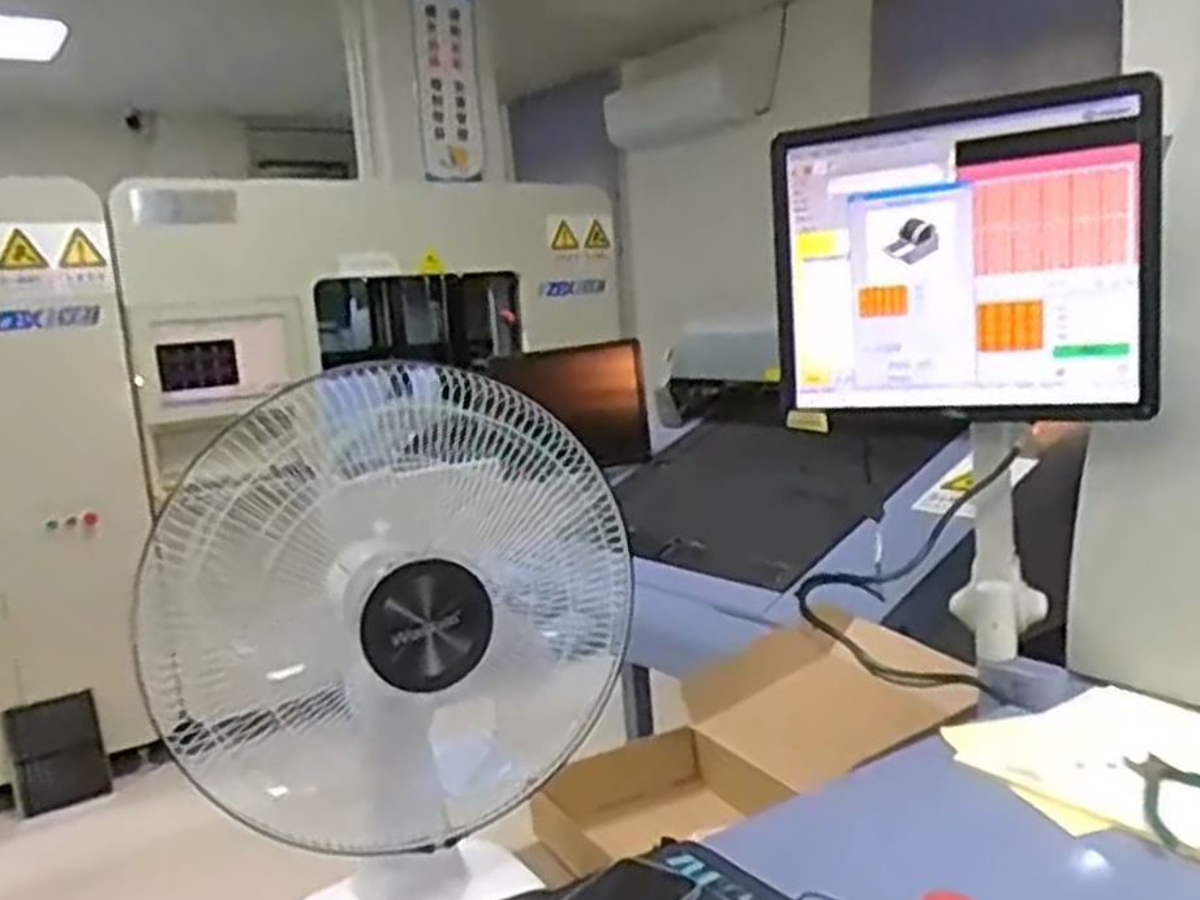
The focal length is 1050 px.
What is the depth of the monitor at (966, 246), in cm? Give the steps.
Edges: (773, 246), (1161, 246)
True size ~ 38.7 cm
Size in pixels = 1161 - 773 = 388 px
Distance from the camera = focal length * true size / size in pixels = 1050 * 38.7 / 388 = 104.7 cm
